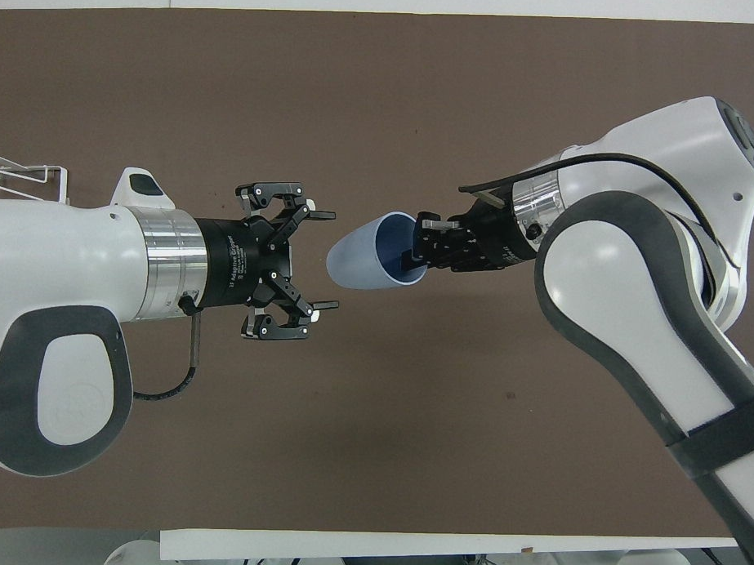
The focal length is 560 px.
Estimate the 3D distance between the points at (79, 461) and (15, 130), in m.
0.744
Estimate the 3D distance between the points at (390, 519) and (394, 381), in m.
0.199
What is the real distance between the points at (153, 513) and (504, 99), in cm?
81.8
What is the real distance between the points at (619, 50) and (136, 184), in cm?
75.8
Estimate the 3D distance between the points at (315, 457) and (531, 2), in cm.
78.5
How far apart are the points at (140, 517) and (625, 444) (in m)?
0.722
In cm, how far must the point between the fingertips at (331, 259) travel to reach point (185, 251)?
19.2
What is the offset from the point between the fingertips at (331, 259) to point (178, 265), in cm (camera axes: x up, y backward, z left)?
-0.9, 17.7, 8.6
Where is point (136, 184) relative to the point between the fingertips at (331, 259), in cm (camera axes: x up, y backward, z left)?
5.6, 13.9, 13.6
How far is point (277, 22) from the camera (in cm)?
88.2
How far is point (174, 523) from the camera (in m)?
0.813
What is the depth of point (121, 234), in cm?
38.0
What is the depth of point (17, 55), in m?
0.882
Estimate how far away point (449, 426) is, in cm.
83.5
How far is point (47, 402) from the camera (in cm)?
33.4
